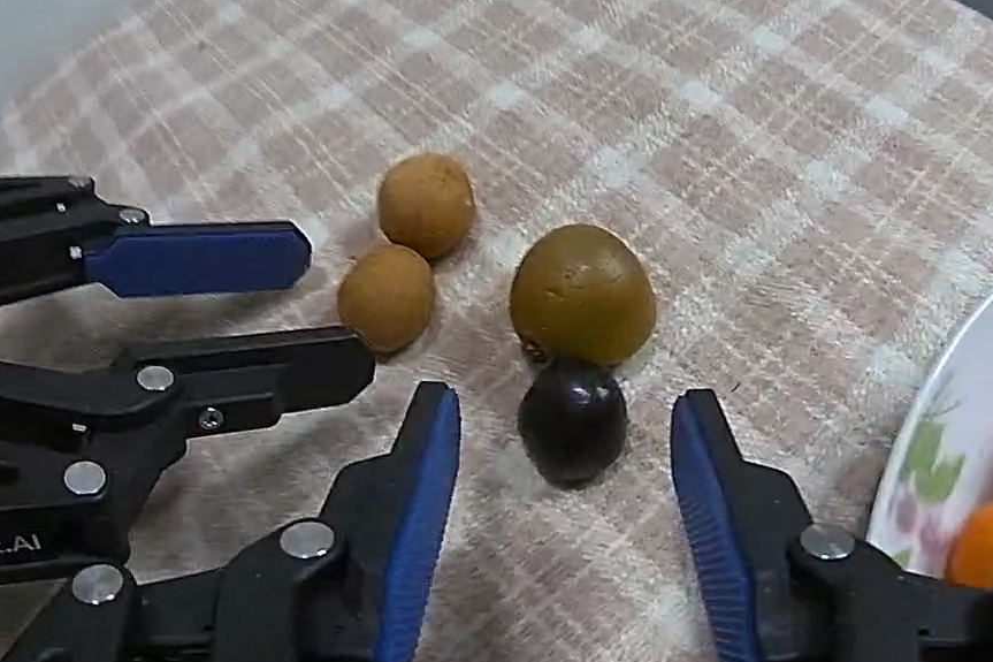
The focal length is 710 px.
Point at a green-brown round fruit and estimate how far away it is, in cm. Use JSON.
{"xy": [580, 282], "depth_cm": 15.3}
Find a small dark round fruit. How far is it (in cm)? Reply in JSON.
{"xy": [573, 412], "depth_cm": 14.1}
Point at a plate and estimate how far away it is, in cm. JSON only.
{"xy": [969, 427], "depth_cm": 12.1}
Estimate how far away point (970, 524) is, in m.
0.103
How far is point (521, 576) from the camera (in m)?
0.139
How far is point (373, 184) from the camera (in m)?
0.213
